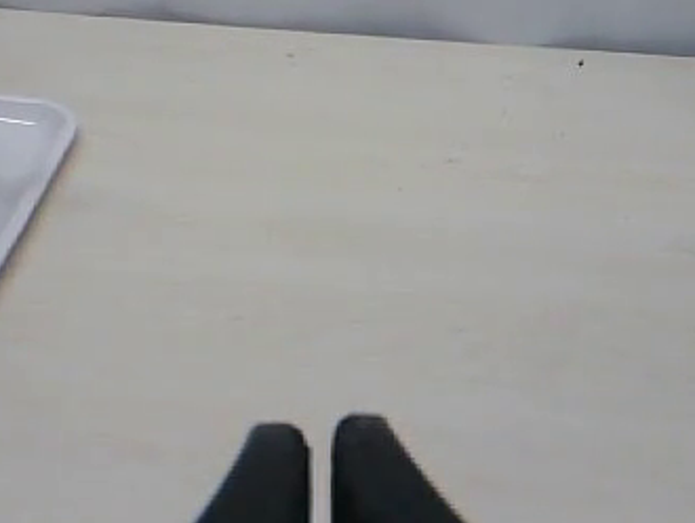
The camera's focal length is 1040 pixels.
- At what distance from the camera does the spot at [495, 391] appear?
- 416 mm
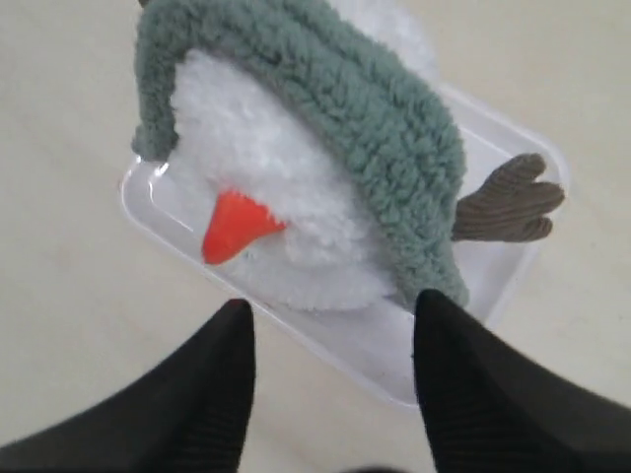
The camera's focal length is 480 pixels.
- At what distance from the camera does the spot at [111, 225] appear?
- 343 mm
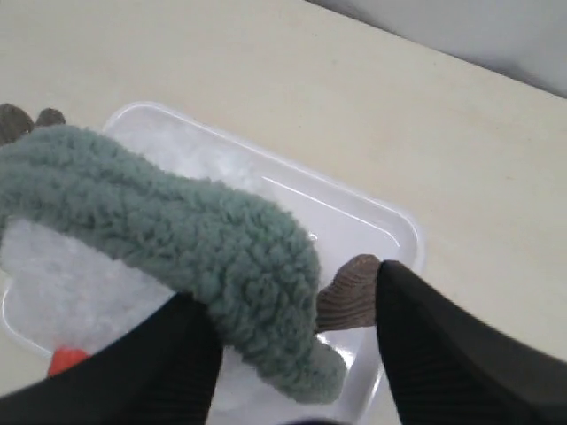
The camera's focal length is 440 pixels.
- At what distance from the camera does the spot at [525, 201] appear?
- 336 mm
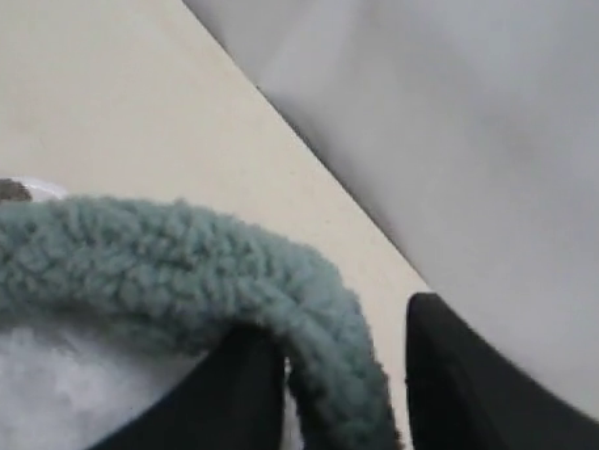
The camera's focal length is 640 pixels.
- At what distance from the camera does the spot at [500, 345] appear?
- 413 mm
